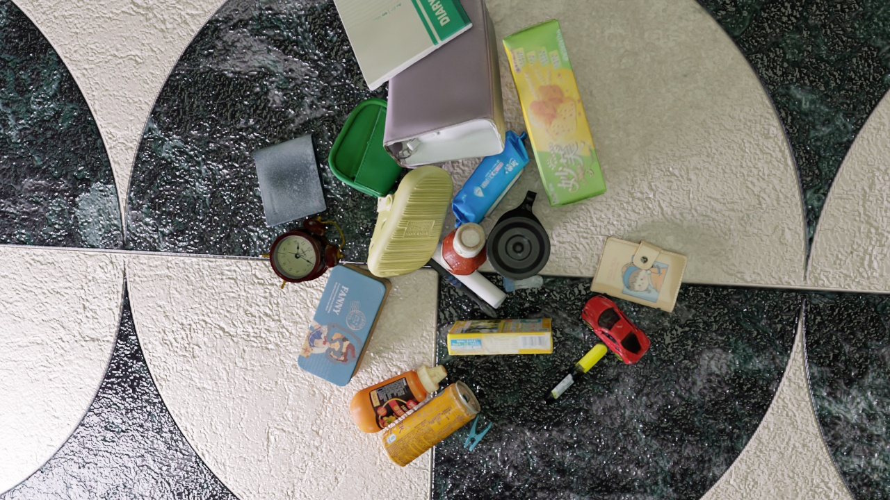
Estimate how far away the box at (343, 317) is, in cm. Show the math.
Opposite edges: (364, 269), (322, 378)
Physical size across the line of sight ≈ 17.0 cm
Size in pixels = √((364 − 322)² + (378 − 269)²) = 117 px
Focal length ≈ 640 px
Depth = focal length × physical size ÷ size in pixels = 640 × 17.0 ÷ 117 = 93.0 cm
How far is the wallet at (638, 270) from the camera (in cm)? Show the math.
Opposite edges: (599, 261), (681, 283)
Physical size across the line of sight ≈ 11.6 cm
Size in pixels = √((681 − 599)² + (283 − 261)²) = 85 px
Depth = focal length × physical size ÷ size in pixels = 640 × 11.6 ÷ 85 = 87.3 cm
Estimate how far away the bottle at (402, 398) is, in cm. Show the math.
Opposite edges: (354, 422), (443, 365)
Physical size across the line of sight ≈ 15.4 cm
Size in pixels = √((443 − 354)² + (422 − 365)²) = 106 px
Depth = focal length × physical size ÷ size in pixels = 640 × 15.4 ÷ 106 = 93.0 cm
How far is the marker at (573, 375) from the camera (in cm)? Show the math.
Opposite edges: (545, 401), (605, 345)
Physical size across the line of sight ≈ 11.8 cm
Size in pixels = √((605 − 545)² + (401 − 345)²) = 82 px
Depth = focal length × physical size ÷ size in pixels = 640 × 11.8 ÷ 82 = 92.1 cm
